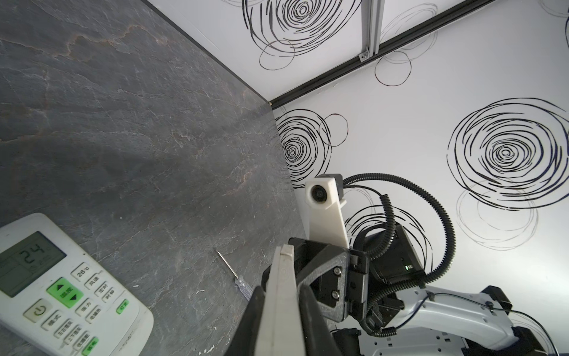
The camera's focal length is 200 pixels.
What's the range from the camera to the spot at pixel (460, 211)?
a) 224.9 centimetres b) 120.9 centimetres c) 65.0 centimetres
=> c) 65.0 centimetres
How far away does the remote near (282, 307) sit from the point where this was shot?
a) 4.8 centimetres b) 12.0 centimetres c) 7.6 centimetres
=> c) 7.6 centimetres
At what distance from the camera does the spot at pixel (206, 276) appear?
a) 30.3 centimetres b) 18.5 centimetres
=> a) 30.3 centimetres
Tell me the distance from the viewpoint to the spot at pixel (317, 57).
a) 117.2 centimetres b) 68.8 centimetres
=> b) 68.8 centimetres
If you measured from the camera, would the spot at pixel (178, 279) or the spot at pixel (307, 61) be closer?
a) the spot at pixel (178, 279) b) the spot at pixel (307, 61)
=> a) the spot at pixel (178, 279)
